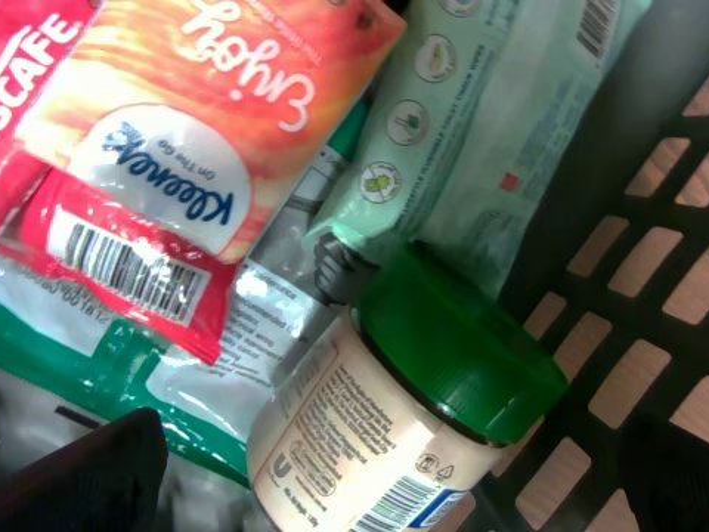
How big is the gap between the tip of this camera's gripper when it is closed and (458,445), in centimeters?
3.8

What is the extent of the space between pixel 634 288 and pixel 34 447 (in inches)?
8.42

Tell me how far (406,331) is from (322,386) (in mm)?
29

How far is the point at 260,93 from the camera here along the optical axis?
101 millimetres

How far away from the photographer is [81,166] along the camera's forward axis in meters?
0.100

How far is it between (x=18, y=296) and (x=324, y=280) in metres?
0.095

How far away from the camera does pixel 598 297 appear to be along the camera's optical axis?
0.163m

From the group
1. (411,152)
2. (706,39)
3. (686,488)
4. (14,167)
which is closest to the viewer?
(686,488)

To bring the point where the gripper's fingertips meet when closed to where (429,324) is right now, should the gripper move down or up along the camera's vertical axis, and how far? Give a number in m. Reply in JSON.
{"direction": "up", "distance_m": 0.019}

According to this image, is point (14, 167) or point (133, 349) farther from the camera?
point (133, 349)

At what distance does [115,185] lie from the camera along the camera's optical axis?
10.2 cm

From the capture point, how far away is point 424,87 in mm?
145

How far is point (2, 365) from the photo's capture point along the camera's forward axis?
0.163 metres

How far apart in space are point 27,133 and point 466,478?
130 millimetres

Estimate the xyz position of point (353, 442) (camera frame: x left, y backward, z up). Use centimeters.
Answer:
(0.0, -12.5, -4.6)

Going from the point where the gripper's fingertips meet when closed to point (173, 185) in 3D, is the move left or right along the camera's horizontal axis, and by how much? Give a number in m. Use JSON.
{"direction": "left", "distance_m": 0.044}

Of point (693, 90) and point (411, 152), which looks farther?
point (693, 90)

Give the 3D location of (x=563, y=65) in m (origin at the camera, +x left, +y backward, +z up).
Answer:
(-0.069, -0.153, 0.066)

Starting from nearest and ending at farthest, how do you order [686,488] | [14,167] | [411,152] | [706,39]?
[686,488], [14,167], [411,152], [706,39]

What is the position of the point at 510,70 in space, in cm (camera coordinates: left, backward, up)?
(-4.9, -14.8, 6.2)

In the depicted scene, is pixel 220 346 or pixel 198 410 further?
pixel 198 410

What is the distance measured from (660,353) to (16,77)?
0.176 metres

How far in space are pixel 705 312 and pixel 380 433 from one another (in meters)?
0.095

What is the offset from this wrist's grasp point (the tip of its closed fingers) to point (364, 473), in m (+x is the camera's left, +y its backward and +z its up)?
(0.003, -0.030, -0.020)

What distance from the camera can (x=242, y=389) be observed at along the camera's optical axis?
178 mm

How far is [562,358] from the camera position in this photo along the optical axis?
0.162 m

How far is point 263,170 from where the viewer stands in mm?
109
